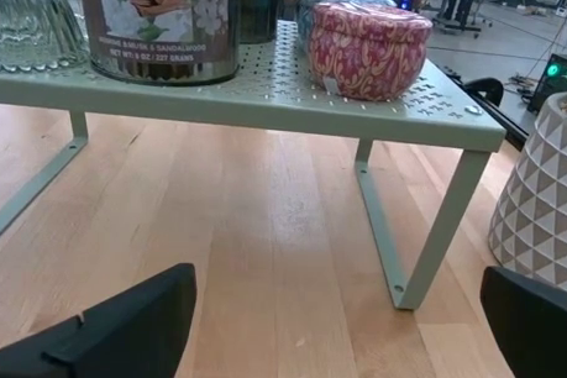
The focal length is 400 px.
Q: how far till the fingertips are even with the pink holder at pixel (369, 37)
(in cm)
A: 10.6 cm.
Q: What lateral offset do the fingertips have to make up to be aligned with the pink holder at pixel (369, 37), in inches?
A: 0.7 in right.
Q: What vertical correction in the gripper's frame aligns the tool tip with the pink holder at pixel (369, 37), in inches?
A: 2.7 in up.
